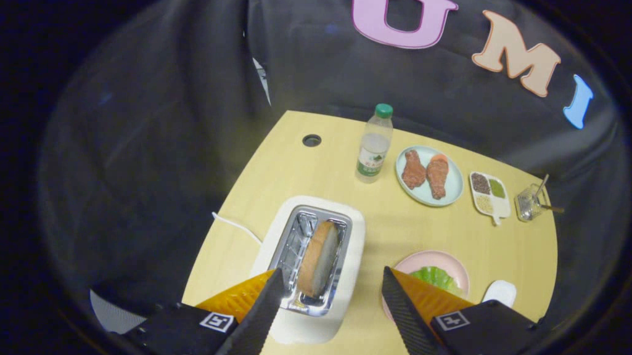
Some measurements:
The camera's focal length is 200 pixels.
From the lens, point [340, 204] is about 28.5 centimetres away.
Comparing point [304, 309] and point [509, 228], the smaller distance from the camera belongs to point [304, 309].
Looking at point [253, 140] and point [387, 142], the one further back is point [253, 140].
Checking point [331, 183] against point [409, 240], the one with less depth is point [409, 240].
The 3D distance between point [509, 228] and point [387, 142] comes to 50.9 centimetres.
